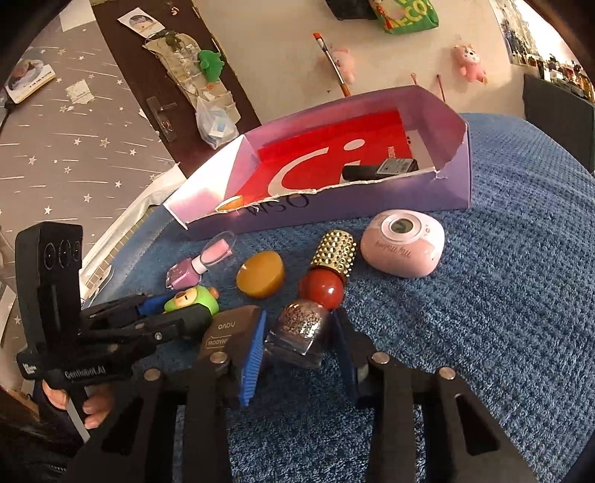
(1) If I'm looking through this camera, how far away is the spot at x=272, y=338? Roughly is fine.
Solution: 11 centimeters from the camera.
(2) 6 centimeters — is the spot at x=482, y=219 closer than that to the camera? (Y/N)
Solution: N
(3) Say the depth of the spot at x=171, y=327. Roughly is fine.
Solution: Around 12 centimeters.
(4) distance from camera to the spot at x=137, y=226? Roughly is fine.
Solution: Depth: 66 centimeters.
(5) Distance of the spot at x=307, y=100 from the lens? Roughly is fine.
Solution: I'd say 119 centimeters.
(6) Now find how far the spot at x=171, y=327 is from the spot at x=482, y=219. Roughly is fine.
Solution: I'd say 22 centimeters.
